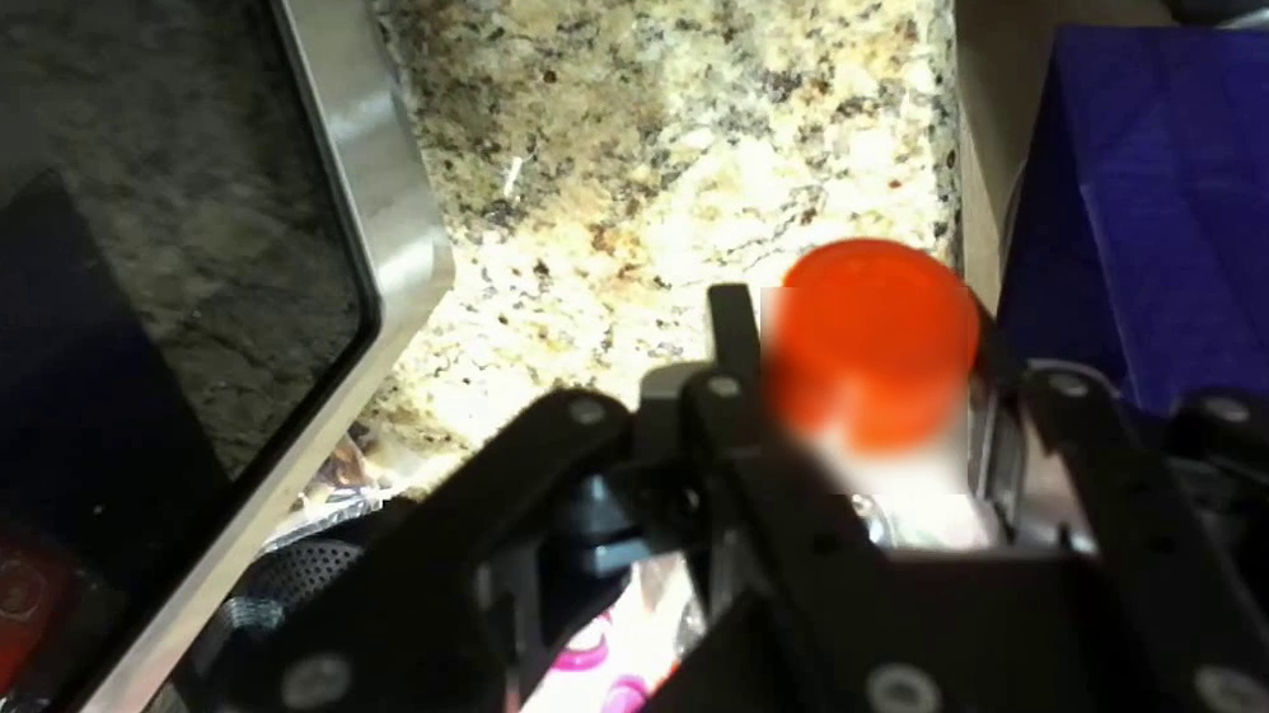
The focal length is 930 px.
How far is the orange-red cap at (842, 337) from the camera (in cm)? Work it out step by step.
Physical size ≈ 3.0 cm
Edges: (770, 318), (967, 372)
Apparent size = √((967 - 770)² + (372 - 318)²) = 204 px
Distance = focal length × physical size / apparent size = 930 × 3.0 / 204 = 13.7 cm
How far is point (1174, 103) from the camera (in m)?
0.432
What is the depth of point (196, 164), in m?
0.226
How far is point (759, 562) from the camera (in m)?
0.088
